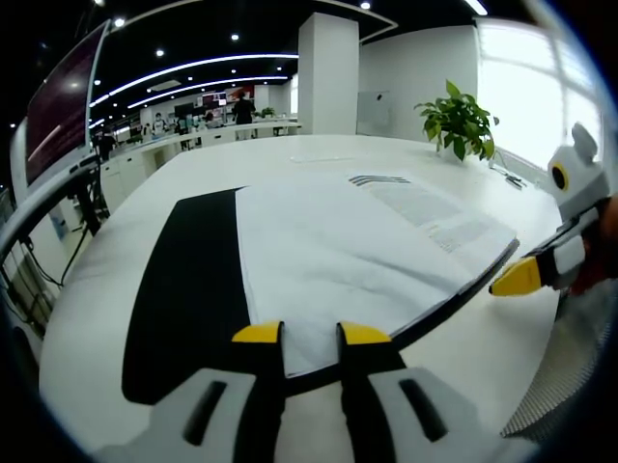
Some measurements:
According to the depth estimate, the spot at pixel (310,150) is 60.7 centimetres from the camera.
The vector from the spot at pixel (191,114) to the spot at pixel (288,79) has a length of 359.8 centimetres.
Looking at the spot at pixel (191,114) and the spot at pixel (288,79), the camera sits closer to the spot at pixel (191,114).
